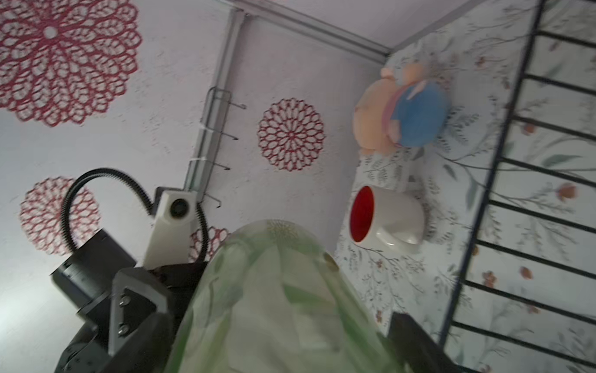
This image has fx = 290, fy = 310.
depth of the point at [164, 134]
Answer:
Roughly 66.5 cm
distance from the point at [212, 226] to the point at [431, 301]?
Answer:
Roughly 50.2 cm
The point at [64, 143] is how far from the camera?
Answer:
Roughly 62.5 cm
